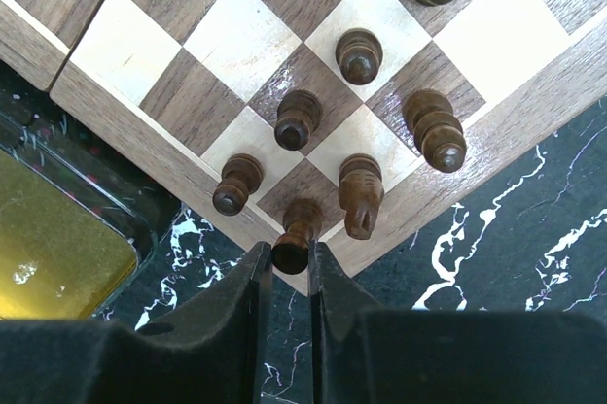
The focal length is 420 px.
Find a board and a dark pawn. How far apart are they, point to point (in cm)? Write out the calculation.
Board: pixel (211, 36), depth ≈ 14.4 cm
Dark pawn: pixel (242, 173), depth ≈ 15.9 cm
Gap across the image ≈ 4.7 cm
Depth gap = 15.9 − 14.4 = 1.5 cm
Straight-line distance = √(gap across the image² + depth gap²) = √(4.7² + 1.5²) = 4.9 cm
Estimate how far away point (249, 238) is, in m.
0.18
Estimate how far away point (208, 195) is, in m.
0.18
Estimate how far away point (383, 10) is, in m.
0.14
